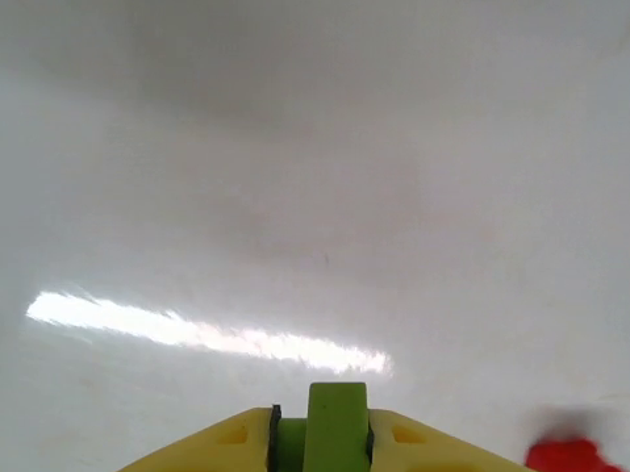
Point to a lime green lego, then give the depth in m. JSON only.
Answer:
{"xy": [334, 456], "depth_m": 0.074}

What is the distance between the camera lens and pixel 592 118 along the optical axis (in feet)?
0.589

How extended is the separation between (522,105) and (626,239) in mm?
75

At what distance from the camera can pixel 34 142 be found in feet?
0.466

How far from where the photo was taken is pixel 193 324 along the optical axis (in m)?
0.170

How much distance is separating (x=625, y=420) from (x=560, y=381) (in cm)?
4.9

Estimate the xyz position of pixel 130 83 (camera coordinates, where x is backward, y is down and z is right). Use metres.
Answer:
(-0.143, -0.042, -0.051)

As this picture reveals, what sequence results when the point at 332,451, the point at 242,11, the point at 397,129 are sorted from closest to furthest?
1. the point at 332,451
2. the point at 242,11
3. the point at 397,129

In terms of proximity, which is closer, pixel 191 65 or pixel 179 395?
pixel 191 65

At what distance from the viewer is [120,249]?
15.7cm

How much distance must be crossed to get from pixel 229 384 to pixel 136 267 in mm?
54

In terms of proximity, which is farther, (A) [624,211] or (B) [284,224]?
(A) [624,211]

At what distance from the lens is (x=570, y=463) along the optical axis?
217 mm

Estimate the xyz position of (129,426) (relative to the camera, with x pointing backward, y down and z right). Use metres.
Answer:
(-0.178, 0.066, -0.065)

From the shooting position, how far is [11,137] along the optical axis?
5.52 inches

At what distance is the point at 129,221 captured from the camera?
6.09 inches

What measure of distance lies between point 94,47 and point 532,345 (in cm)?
18.8

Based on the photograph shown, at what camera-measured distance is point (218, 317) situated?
172mm
